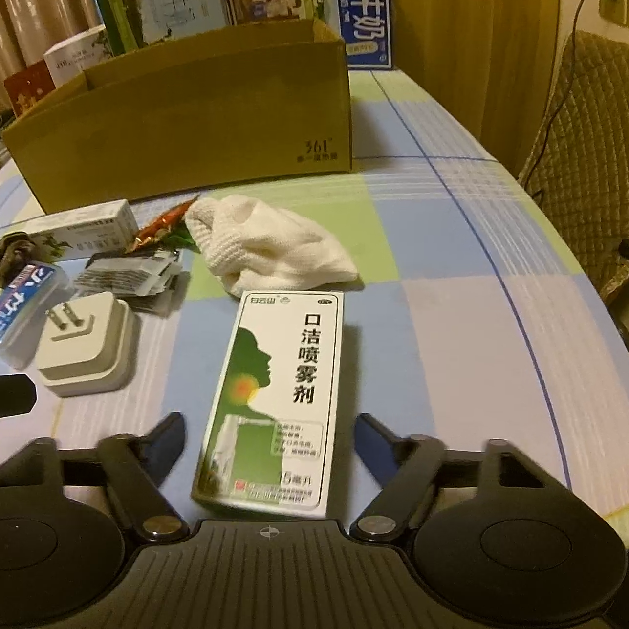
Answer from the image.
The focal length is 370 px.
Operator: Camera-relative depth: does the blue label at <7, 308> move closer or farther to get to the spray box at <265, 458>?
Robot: Closer.
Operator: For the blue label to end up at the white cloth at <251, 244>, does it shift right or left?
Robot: Right.
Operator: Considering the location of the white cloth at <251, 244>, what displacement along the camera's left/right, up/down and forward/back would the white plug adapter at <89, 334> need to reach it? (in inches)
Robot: Right: 3.9 inches, up: 2.1 inches, forward: 0.2 inches.
